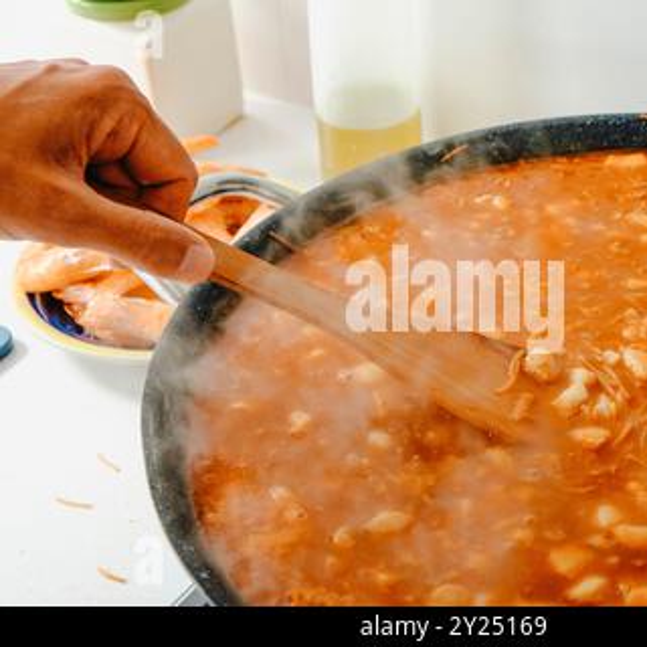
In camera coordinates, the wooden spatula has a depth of 789 millimetres.
